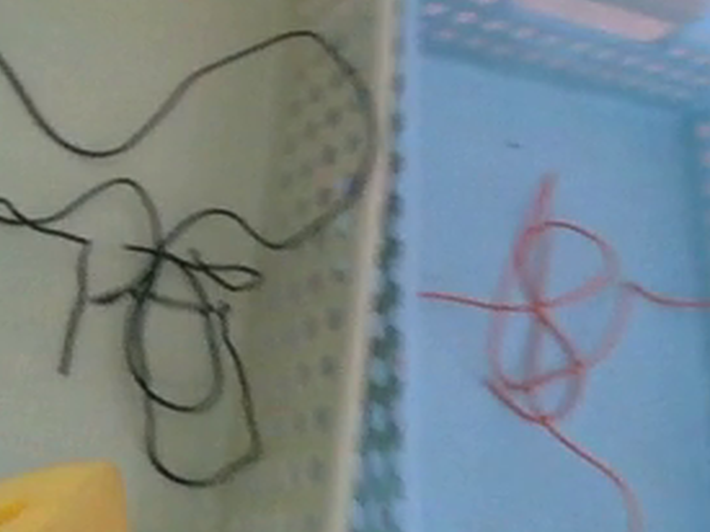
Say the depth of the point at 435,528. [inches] Approximately 15.3 in.
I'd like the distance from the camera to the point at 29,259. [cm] The depth is 34.4 cm.
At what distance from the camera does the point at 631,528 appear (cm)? 42.9 cm or so.
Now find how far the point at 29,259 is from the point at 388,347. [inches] About 4.9 in.
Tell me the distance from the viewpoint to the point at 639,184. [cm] 47.5 cm.
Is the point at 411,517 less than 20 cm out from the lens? No
